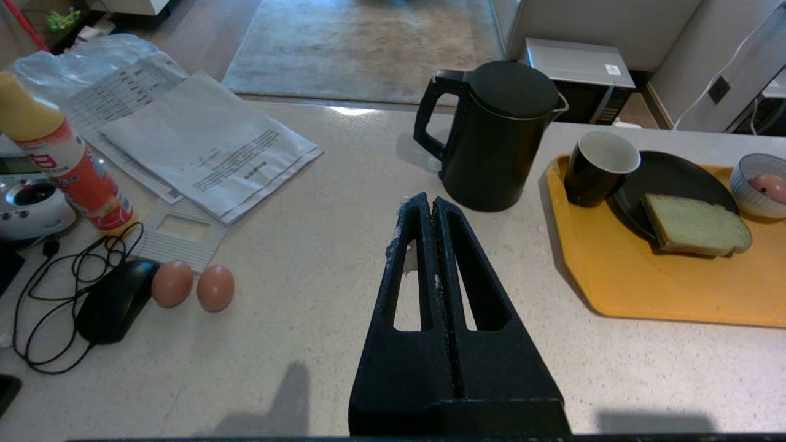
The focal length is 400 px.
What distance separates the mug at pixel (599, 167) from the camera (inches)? Somewhere near 22.7 in.
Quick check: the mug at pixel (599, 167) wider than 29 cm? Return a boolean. False
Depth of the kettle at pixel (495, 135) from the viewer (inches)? It's 20.7 in away.
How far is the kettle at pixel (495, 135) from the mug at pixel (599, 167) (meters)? Around 0.178 m.
